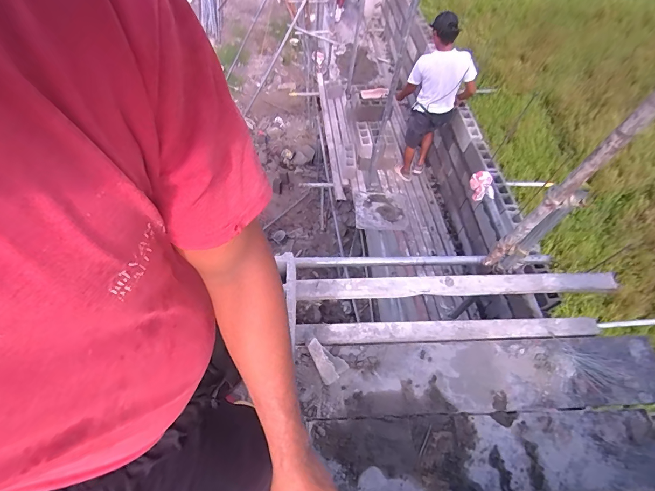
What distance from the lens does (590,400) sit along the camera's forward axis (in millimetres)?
1344

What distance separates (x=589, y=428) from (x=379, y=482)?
847mm

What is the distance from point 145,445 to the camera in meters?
0.368

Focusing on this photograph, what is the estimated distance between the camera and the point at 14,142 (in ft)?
0.454

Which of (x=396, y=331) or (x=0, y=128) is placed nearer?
(x=0, y=128)

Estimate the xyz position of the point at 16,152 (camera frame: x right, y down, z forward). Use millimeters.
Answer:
(-128, -39, 140)

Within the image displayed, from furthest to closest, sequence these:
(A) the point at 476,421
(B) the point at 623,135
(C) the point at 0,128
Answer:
(A) the point at 476,421, (B) the point at 623,135, (C) the point at 0,128

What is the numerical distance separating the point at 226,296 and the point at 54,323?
0.590 ft

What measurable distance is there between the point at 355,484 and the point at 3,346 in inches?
49.53

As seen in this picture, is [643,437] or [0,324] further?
[643,437]

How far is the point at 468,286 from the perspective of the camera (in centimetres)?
154.2

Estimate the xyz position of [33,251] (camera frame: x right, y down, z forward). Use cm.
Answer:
(-14.0, 0.3, 16.1)

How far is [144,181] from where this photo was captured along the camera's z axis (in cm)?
20.4

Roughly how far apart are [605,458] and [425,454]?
671mm

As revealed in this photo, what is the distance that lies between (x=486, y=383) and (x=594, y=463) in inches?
17.10

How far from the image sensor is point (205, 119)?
0.225 m

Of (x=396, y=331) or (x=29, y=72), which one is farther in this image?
(x=396, y=331)

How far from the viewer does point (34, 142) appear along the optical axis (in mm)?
143

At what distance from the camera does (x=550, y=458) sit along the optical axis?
1.230 m

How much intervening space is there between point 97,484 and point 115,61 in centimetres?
48.8

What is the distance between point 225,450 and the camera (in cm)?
54.3

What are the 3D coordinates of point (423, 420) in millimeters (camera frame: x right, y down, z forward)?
(360, 660, 1275)

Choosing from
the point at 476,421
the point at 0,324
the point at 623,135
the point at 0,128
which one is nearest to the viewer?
the point at 0,128
